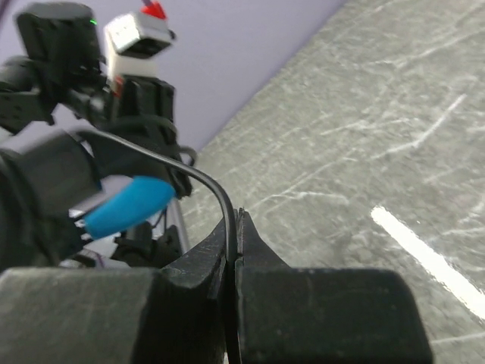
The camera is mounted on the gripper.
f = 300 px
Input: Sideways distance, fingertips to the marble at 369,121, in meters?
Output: 0.212 m to the right
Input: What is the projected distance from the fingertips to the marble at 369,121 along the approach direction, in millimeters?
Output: About 327 mm
